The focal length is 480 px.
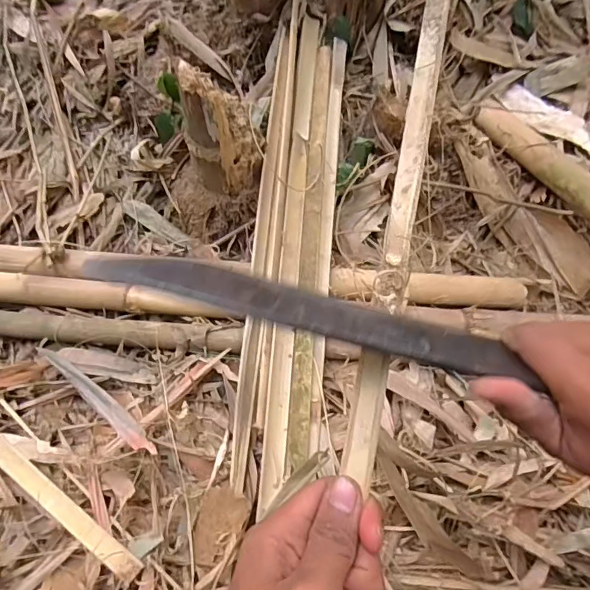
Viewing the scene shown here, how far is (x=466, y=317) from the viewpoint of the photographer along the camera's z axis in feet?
2.340

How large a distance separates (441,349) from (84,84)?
1024 millimetres

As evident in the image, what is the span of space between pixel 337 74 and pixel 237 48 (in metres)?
0.204

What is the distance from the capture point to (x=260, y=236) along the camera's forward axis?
696 millimetres

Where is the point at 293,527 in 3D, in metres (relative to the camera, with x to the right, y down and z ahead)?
(-0.001, 0.110, 0.226)

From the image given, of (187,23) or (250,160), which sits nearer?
(250,160)

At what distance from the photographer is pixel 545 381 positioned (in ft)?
0.784

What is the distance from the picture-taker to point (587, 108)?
0.845 m

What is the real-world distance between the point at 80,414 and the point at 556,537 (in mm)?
623

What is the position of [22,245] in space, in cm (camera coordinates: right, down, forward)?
(-44.6, -8.1, 78.5)

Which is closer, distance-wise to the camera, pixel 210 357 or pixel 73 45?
pixel 210 357

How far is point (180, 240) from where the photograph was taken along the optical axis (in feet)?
2.641

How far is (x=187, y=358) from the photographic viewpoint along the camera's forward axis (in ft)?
2.255

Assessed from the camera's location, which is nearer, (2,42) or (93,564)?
(93,564)

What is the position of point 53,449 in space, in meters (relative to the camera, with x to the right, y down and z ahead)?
(-0.298, 0.191, 0.591)

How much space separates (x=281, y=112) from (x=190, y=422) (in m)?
0.498

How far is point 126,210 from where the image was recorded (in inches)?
32.56

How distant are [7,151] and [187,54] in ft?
1.296

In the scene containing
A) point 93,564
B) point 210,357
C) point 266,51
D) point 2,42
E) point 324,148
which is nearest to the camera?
point 93,564

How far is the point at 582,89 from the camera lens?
2.772ft

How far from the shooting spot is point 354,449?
0.244 meters

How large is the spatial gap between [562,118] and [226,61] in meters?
0.614

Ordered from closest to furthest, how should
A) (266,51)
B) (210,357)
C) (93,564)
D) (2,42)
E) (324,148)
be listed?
(93,564), (210,357), (324,148), (266,51), (2,42)
